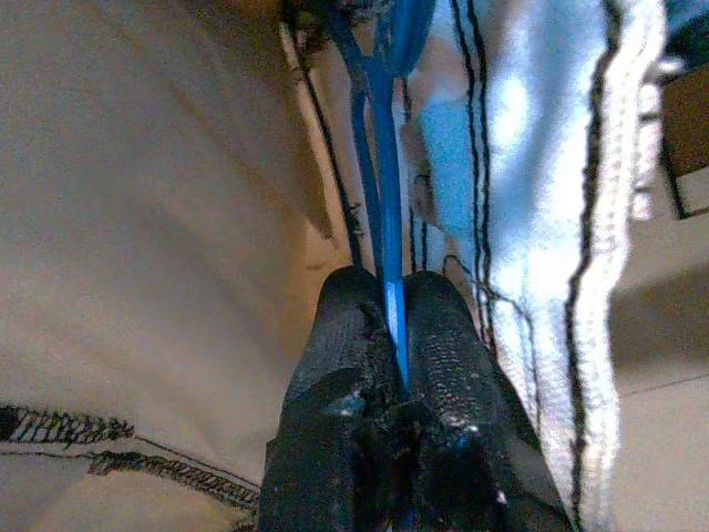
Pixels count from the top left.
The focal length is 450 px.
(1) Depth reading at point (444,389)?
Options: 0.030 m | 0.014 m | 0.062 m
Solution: 0.062 m
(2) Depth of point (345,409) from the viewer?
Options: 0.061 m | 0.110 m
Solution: 0.061 m
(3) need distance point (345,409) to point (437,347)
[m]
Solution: 0.017 m.
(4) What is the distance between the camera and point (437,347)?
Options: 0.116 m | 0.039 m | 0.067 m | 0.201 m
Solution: 0.067 m
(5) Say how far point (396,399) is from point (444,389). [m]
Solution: 0.010 m.
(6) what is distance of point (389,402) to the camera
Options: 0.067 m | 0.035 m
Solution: 0.067 m
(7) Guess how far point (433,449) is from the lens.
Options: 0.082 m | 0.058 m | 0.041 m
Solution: 0.058 m
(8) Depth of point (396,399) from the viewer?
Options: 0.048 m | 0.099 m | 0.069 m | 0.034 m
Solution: 0.069 m
